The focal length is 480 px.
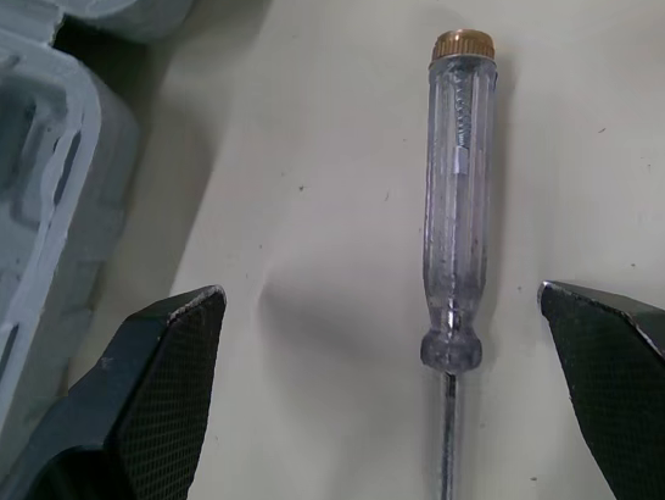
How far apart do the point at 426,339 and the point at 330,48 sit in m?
0.068

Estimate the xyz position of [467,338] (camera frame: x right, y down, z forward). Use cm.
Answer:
(2.7, 1.8, 9.6)

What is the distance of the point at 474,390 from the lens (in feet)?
0.327

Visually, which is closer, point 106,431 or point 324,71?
point 106,431

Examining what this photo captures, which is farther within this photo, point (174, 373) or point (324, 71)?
point (324, 71)

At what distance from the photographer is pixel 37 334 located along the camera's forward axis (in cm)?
10.1

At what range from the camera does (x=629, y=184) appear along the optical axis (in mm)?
96

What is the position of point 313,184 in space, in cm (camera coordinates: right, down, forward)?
(-0.4, -1.5, 10.9)

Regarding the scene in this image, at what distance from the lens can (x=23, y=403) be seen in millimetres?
104

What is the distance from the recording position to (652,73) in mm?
95

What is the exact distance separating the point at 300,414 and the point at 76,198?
6.6 centimetres

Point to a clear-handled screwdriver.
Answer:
(453, 261)

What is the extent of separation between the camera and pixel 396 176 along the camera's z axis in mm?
107

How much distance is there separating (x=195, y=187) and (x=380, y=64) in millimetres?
51

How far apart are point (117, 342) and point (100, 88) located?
0.060 m

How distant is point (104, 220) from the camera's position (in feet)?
0.355

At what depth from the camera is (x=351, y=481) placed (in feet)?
0.343
